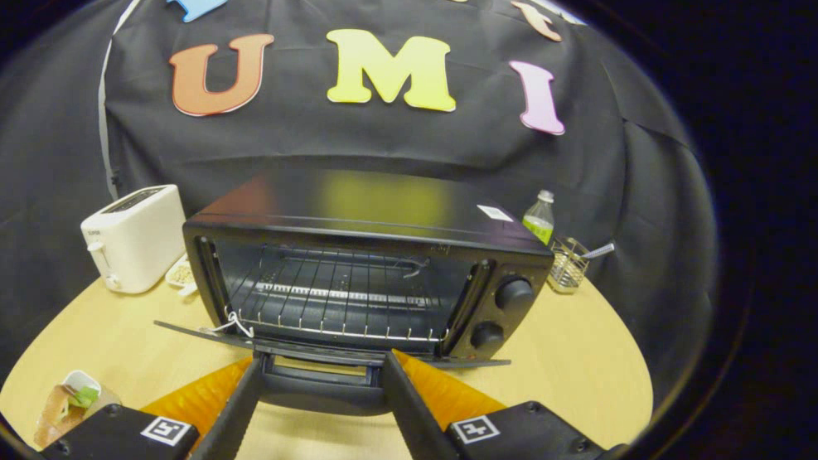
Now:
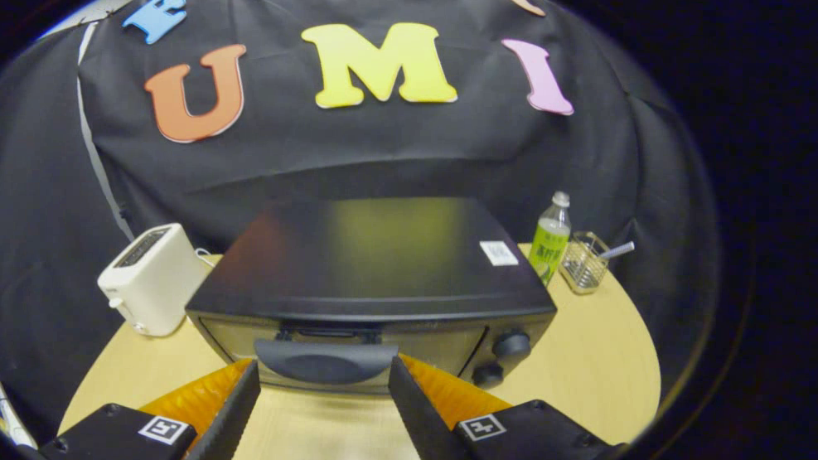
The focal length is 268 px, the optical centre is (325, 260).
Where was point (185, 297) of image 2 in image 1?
[164, 258]
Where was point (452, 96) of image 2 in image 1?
[451, 107]
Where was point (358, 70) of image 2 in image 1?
[371, 72]
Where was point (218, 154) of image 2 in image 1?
[224, 130]
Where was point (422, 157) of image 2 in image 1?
[416, 157]
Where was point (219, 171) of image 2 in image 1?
[221, 147]
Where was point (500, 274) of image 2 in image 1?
[498, 224]
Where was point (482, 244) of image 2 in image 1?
[479, 206]
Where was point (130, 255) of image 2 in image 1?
[119, 207]
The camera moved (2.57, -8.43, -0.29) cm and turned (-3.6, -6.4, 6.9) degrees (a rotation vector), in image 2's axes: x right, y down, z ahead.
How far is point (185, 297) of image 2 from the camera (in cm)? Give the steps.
Same point in image 1: (164, 258)
Lens distortion: too large to triangulate
Estimated depth ≈ 47.5 cm
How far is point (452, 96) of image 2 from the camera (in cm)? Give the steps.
Same point in image 1: (451, 107)
Lens distortion: too large to triangulate
Estimated depth ≈ 46.5 cm
